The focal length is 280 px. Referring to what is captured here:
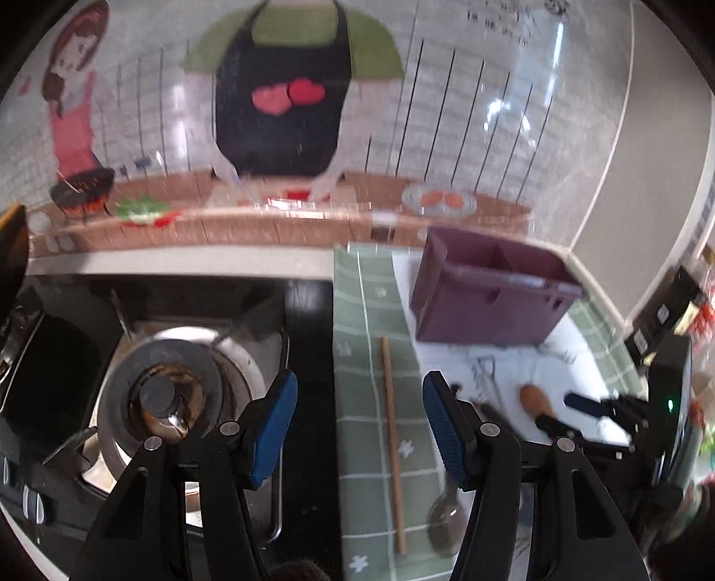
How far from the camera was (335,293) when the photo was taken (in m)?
0.309

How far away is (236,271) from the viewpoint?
332 millimetres

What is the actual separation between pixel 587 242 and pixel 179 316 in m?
0.662

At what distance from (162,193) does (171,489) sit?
1.352 ft

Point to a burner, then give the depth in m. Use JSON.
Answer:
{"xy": [166, 398], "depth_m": 0.163}

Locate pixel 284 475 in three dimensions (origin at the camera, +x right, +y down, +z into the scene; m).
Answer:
(-0.056, 0.130, 0.171)

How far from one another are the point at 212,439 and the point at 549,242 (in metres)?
0.558

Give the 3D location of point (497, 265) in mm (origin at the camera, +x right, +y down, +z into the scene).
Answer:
(164, -43, 295)

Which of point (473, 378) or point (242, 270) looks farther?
point (242, 270)

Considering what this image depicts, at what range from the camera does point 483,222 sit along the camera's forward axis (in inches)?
15.26

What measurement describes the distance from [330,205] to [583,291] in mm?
339

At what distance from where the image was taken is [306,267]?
0.355m

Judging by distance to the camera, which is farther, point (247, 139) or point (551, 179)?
point (551, 179)

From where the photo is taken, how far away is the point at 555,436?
17.7cm

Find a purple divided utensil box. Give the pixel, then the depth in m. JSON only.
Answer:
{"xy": [492, 295], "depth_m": 0.239}

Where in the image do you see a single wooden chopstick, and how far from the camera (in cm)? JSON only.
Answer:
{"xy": [392, 443], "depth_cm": 20.3}

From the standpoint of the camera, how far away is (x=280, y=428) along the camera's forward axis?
89 mm

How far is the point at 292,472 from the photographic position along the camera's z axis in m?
0.175

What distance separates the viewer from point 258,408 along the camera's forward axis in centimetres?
8.6

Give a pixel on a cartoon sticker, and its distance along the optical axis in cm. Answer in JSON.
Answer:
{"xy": [286, 90], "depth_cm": 24.3}

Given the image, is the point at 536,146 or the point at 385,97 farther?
the point at 536,146

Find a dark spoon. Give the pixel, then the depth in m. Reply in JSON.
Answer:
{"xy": [445, 521], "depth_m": 0.157}
